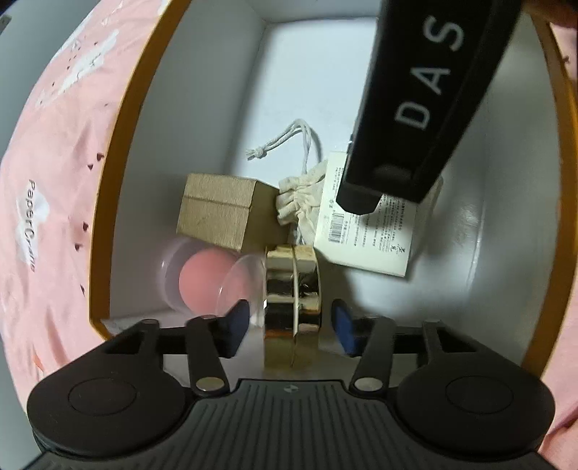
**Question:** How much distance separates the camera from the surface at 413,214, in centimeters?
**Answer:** 14.0 centimeters from the camera.

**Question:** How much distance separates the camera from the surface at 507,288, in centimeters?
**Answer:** 11.9 centimeters from the camera.

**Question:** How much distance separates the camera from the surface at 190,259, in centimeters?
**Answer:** 18.7 centimeters from the camera.

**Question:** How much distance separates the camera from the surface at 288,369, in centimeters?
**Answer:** 12.9 centimeters from the camera.

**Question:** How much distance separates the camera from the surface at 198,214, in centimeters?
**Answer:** 16.8 centimeters from the camera.

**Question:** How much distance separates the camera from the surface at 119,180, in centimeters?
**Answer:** 14.2 centimeters from the camera.

